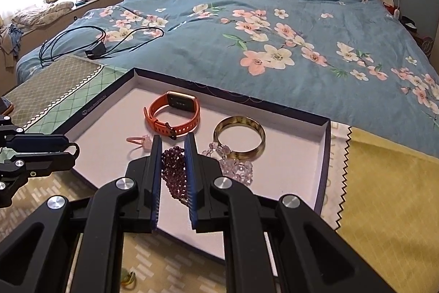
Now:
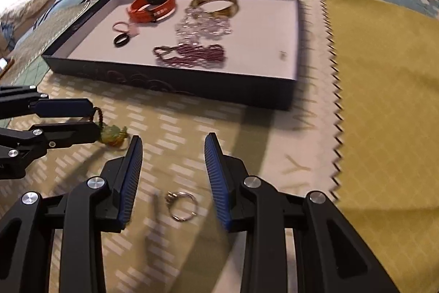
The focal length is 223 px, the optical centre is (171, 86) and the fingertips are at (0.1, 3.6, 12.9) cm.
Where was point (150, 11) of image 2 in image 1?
[171, 127]
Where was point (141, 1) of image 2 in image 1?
[162, 102]
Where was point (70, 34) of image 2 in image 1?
[78, 119]
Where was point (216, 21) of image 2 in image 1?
[239, 164]
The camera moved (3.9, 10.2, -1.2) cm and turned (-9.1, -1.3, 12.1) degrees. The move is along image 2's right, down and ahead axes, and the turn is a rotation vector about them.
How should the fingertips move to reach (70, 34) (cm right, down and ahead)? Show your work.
Match in image 1: (78, 119)
Lens distortion: too large to triangulate
Depth by eye ~ 30.3 cm
Right of the camera ~ -15.1 cm
Down from the camera ~ -7.9 cm
Offset = (right, down, depth) - fingertips = (-15.1, -7.9, 30.3) - (0.1, 3.6, 12.9) = (-15.2, -11.5, 17.4) cm
Between the fingers? no
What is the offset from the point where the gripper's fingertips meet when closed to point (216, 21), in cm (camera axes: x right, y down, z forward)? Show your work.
Match in image 1: (239, 164)
Lens distortion: too large to triangulate
Depth by eye ~ 23.5 cm
Right of the camera ~ 5.0 cm
Down from the camera ~ -7.2 cm
Offset = (right, down, depth) - fingertips = (5.0, -7.2, 23.5) - (0.1, 3.6, 12.9) = (4.9, -10.8, 10.6) cm
Between the fingers? no
